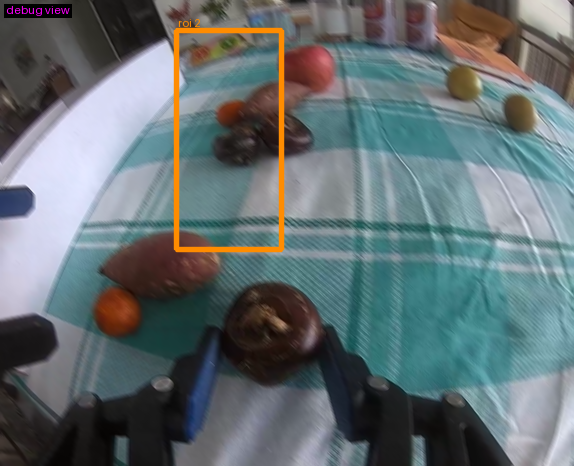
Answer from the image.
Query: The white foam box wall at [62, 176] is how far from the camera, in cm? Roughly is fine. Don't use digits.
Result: Nineteen centimetres.
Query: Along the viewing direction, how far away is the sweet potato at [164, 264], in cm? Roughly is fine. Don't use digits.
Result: Thirteen centimetres.
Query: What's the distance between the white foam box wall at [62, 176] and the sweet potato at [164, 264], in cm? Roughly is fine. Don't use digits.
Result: Eighteen centimetres.
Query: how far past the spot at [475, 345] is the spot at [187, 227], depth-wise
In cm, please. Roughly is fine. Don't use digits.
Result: Eight centimetres.
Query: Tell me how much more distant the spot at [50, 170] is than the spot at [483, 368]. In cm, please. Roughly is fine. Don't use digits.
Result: Seven centimetres.
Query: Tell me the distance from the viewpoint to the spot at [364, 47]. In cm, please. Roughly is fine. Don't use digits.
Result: Forty-one centimetres.
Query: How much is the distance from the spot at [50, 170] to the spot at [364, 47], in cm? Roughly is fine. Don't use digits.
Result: Fifty-four centimetres.
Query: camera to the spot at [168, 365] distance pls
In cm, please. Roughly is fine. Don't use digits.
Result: Twelve centimetres.
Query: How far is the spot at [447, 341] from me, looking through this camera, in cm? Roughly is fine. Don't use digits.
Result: Eleven centimetres.
